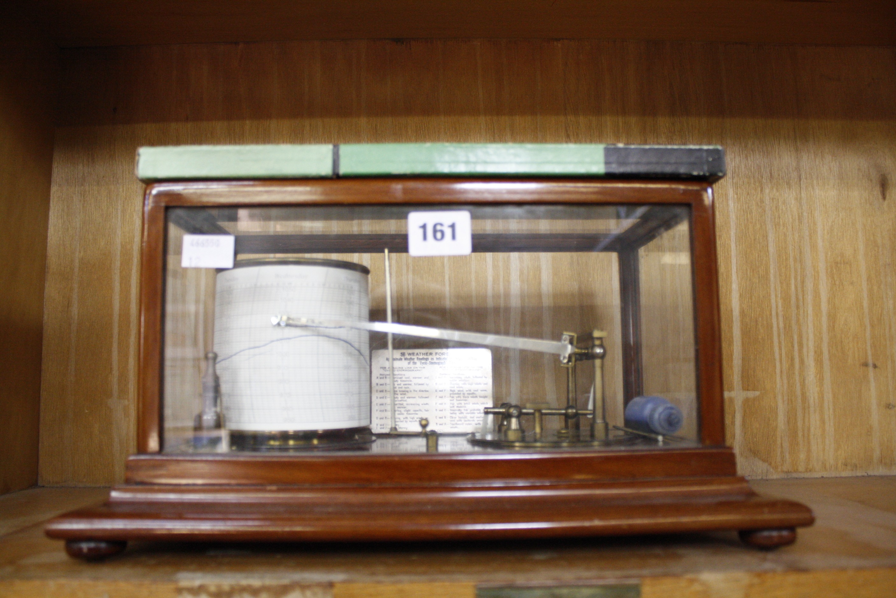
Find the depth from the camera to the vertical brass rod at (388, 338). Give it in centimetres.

40.7

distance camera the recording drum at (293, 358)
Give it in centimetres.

36.6

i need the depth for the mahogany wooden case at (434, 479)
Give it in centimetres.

32.4

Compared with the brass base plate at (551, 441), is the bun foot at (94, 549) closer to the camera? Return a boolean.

True

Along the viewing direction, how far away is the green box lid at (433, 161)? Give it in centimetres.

33.7

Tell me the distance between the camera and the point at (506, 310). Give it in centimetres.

43.3

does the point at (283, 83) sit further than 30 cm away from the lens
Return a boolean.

True

